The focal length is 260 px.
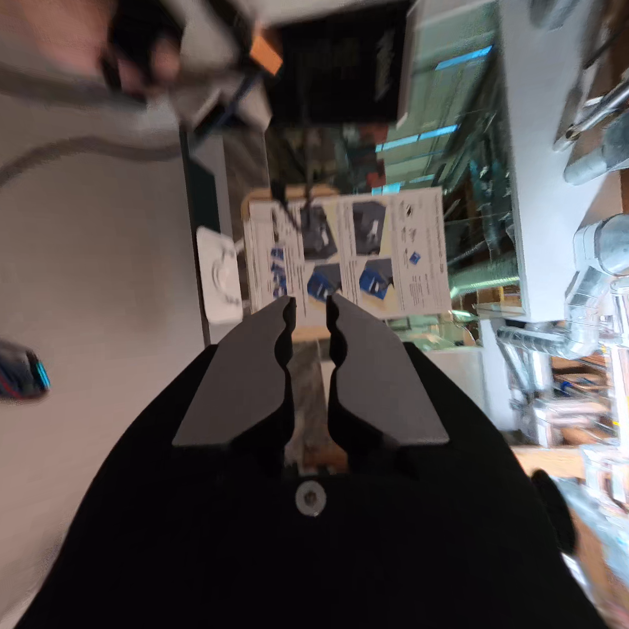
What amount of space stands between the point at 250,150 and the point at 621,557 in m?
4.591

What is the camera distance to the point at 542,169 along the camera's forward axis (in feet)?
7.745

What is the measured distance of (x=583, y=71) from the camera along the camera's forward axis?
224.7cm

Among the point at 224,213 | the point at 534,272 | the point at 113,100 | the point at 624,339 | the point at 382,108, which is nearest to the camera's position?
the point at 382,108

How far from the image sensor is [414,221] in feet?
1.973

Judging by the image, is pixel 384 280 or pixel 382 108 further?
pixel 384 280

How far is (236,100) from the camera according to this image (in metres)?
0.160

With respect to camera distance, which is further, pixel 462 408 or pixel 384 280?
pixel 384 280

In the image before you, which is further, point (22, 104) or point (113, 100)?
point (113, 100)

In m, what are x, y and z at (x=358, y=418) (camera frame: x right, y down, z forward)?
(0.012, 0.027, 0.069)

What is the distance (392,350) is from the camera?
0.302ft

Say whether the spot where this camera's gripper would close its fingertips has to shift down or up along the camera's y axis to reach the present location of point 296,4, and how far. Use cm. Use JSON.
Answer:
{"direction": "up", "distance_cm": 15.4}

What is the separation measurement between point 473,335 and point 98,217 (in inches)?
179.48

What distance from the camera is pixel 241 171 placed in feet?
7.930

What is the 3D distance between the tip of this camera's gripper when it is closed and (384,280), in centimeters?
48.9

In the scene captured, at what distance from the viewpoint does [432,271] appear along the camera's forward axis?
1.986 ft

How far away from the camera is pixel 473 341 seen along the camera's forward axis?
12.837 ft

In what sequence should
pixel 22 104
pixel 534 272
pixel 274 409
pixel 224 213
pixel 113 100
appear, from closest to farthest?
pixel 274 409, pixel 22 104, pixel 113 100, pixel 224 213, pixel 534 272

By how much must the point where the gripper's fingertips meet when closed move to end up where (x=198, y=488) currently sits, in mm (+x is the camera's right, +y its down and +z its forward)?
(-22, 42, -93)

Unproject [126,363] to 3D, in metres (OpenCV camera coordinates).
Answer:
(-0.301, 0.079, 0.422)

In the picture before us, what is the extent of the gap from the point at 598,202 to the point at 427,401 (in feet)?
11.209

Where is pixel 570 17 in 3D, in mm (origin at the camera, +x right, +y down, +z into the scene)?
(2179, -2525, 2243)

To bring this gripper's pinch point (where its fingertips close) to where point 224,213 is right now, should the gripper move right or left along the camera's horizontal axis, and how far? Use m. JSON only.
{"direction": "left", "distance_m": 0.252}

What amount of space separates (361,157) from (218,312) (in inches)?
171.57

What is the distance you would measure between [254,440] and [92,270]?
1.497 ft

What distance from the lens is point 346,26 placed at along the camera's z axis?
0.135 metres

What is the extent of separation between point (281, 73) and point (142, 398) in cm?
48.7
